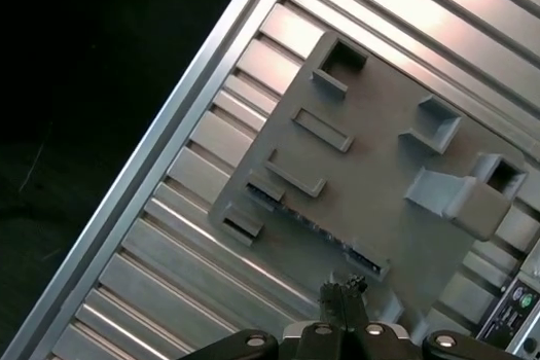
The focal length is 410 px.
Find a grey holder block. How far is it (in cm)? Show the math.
Location: (463, 201)
Endpoints: (447, 218), (471, 177)
Span in the image = sqrt((471 - 447)**2 + (218 - 177)**2) = 48 px
True span ~ 2.7 cm
Depth = focal length * true span / span in the image = 410 * 2.7 / 48 = 23.1 cm
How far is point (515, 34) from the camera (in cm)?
37.2
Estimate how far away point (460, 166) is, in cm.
36.7
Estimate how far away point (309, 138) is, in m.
0.368
